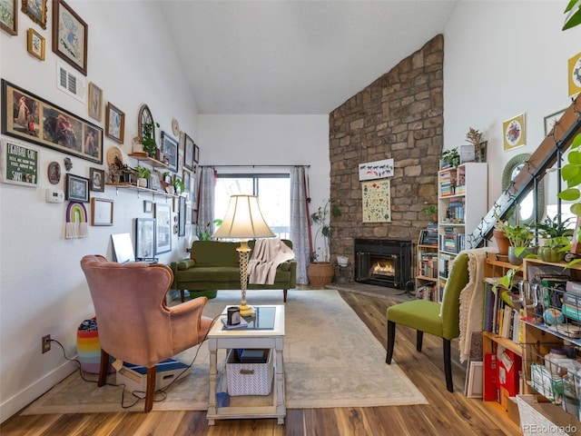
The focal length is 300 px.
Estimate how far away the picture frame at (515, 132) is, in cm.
314.1
